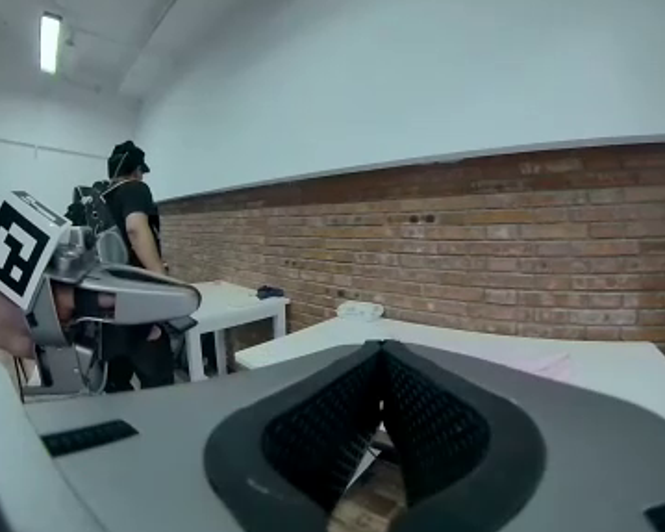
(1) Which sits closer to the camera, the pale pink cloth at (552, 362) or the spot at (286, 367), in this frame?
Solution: The spot at (286, 367)
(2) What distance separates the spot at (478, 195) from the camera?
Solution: Approx. 92.0 centimeters
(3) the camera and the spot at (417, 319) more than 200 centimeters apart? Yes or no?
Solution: No
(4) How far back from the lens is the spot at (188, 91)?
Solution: Approx. 234.8 centimeters
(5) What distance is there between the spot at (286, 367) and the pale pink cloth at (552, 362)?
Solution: Approx. 85.3 centimeters
